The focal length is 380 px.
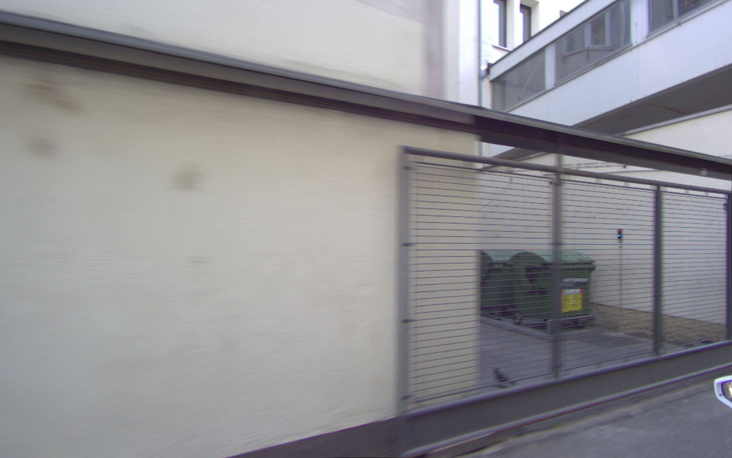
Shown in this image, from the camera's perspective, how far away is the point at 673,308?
6207mm

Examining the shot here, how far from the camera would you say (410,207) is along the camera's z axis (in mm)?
2554

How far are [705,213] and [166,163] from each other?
24.3 feet

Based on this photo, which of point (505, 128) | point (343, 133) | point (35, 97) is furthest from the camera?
point (505, 128)

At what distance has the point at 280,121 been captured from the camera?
2160 millimetres

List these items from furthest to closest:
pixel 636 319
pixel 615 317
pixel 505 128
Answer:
pixel 615 317 > pixel 636 319 > pixel 505 128

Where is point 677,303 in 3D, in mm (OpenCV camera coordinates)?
(5075, 1125, 6166)

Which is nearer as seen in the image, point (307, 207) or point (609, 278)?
point (307, 207)

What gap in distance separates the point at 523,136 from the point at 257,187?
2079 mm

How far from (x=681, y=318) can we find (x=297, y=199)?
690cm

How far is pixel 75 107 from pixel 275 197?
1006mm

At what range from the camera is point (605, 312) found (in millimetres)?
7270

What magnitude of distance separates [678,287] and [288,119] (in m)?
6.93

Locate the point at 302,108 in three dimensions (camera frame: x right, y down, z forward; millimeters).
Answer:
(-395, -704, 2237)

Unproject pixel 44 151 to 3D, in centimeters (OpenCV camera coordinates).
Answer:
(-148, -35, 171)

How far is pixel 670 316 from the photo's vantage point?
6225 mm

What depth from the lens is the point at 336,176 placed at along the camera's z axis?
7.69 feet

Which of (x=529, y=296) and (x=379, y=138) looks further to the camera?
(x=529, y=296)

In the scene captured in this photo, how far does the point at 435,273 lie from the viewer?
8.59 feet

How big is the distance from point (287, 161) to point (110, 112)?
34.6 inches

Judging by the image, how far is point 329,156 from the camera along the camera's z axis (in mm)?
2324

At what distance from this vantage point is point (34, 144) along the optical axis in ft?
5.54

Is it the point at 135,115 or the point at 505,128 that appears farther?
the point at 505,128
